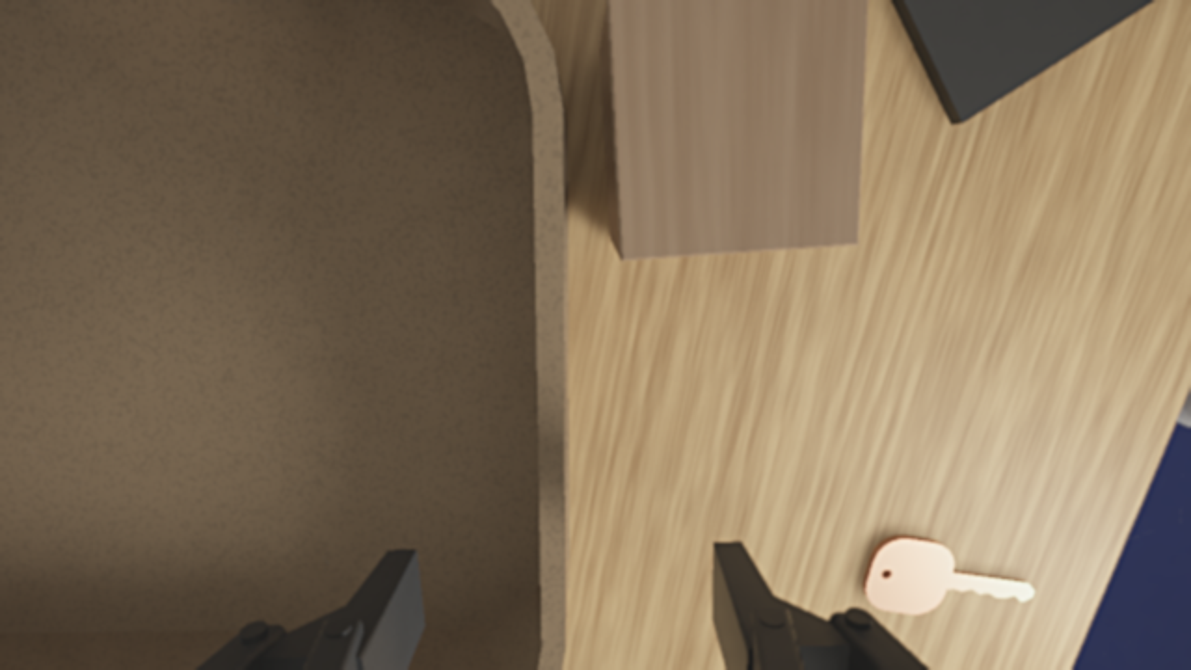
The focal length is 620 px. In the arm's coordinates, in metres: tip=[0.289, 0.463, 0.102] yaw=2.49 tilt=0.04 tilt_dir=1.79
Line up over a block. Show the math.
Block: at (732, 125)
Spot straight below the gripper: (570, 461)
Offset right in the picture ≈ 0.038 m
Offset up in the picture ≈ 0.098 m
Picture right, in the arm's axes = (cos(yaw), sin(yaw)) = (cos(2.49), sin(2.49)) = (-0.795, 0.606)
Picture up, in the arm's axes = (-sin(yaw), cos(yaw)) = (-0.606, -0.795)
Move = offset right × picture right + offset up × picture up = 0.038 × (-0.795, 0.606) + 0.098 × (-0.606, -0.795) = (-0.090, -0.055) m
Target = tip + move = (0.289, 0.463) + (-0.090, -0.055) = (0.199, 0.408) m
Length of the move = √((-0.090)² + (-0.055)²) = 0.105 m
Lined up to begin with (within 0.02 m)? 0.105 ≥ 0.02, so no
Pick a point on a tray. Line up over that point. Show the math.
Tray: at (280, 324)
Spot straight below the gripper: (570, 461)
Offset right in the picture ≈ -0.085 m
Offset up in the picture ≈ 0.049 m
Picture right, in the arm's axes = (cos(yaw), sin(yaw)) = (cos(2.49), sin(2.49)) = (-0.795, 0.606)
Picture up, in the arm's axes = (-sin(yaw), cos(yaw)) = (-0.606, -0.795)
Move = offset right × picture right + offset up × picture up = -0.085 × (-0.795, 0.606) + 0.049 × (-0.606, -0.795) = (0.038, -0.090) m
Target = tip + move = (0.289, 0.463) + (0.038, -0.090) = (0.327, 0.373) m
Length of the move = √(0.038² + (-0.090)²) = 0.098 m
Lined up to begin with (within 0.02 m)? 0.098 ≥ 0.02, so no
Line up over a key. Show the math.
Key: at (925, 576)
Spot straight below the gripper: (570, 461)
Offset right in the picture ≈ 0.120 m
Offset up in the picture ≈ -0.047 m
Picture right, in the arm's axes = (cos(yaw), sin(yaw)) = (cos(2.49), sin(2.49)) = (-0.795, 0.606)
Picture up, in the arm's axes = (-sin(yaw), cos(yaw)) = (-0.606, -0.795)
Move = offset right × picture right + offset up × picture up = 0.120 × (-0.795, 0.606) + (-0.047) × (-0.606, -0.795) = (-0.067, 0.110) m
Target = tip + move = (0.289, 0.463) + (-0.067, 0.110) = (0.222, 0.573) m
Length of the move = √((-0.067)² + 0.110²) = 0.129 m
Lined up to begin with (within 0.02 m)? 0.129 ≥ 0.02, so no
